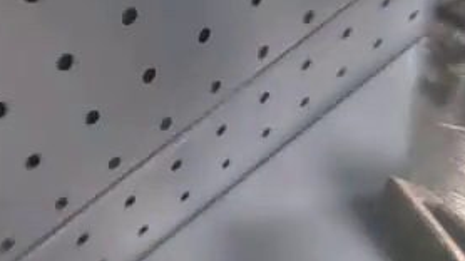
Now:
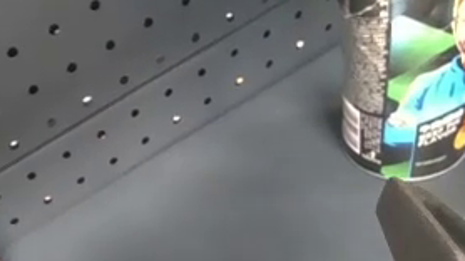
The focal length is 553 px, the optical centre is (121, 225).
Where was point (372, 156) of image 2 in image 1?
out of view
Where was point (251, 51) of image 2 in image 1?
[243, 121]
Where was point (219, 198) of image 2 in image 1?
out of view
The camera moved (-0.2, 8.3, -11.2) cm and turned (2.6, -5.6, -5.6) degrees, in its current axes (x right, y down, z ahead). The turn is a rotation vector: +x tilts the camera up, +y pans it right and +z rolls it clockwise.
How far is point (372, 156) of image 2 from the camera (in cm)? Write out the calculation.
In image 1: out of view, so can't triangulate
Estimated depth ≈ 30.2 cm
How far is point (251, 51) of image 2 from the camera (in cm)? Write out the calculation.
In image 1: (243, 121)
Lens distortion: small
Corrected for the turn = (243, 121) rotated by (-2.6, 5.6, 5.6) degrees = (309, 160)
Disparity in y = 160 - 51 = 109 px
Pixels from centre = 160 - 225 = -65 px
Depth = (focal length * move down - pixels from centre * move ahead) / disparity = (553 * 8.3 - (-65) * (-11.2)) / 109 = (4589.9 - 728) / 109 = 3861.9 / 109 = 35.4 cm
